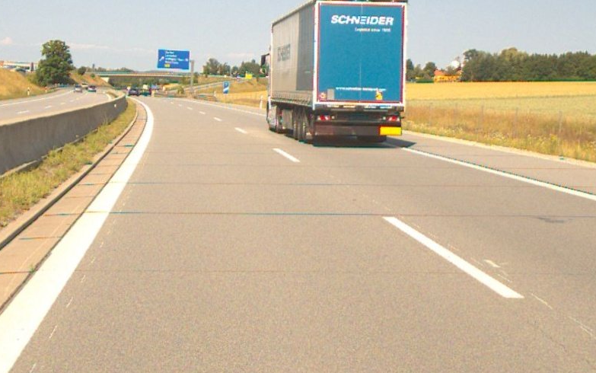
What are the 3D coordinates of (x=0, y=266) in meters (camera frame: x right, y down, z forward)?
(-2.66, 0.68, 10.92)

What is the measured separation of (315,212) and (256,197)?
207cm

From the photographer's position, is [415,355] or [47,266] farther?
[47,266]

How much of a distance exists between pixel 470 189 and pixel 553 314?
422 inches

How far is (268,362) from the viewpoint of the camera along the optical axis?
23.2 feet

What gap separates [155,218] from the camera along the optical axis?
1468 cm

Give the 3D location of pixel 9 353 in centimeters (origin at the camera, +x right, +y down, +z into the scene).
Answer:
(-169, 93, 719)

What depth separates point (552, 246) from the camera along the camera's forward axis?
12.7m

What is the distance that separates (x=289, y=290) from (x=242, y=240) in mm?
3131

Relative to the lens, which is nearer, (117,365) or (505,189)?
(117,365)

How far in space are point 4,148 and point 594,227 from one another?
946 cm

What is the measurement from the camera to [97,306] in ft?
28.9

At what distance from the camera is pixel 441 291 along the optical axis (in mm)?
9602

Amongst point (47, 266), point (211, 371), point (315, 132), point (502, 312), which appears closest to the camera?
point (211, 371)

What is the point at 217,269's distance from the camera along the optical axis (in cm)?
1057

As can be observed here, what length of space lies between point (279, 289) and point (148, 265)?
5.31 ft

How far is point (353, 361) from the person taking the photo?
7.12 m

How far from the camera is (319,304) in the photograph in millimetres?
8998

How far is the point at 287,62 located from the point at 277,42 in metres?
3.33

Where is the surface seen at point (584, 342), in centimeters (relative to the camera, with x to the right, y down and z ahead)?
(177, 92, 784)

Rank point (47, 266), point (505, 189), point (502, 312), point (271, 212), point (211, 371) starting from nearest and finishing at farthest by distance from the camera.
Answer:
point (211, 371) < point (502, 312) < point (47, 266) < point (271, 212) < point (505, 189)

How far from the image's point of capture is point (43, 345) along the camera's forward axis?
24.5 ft

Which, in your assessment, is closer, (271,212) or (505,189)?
(271,212)
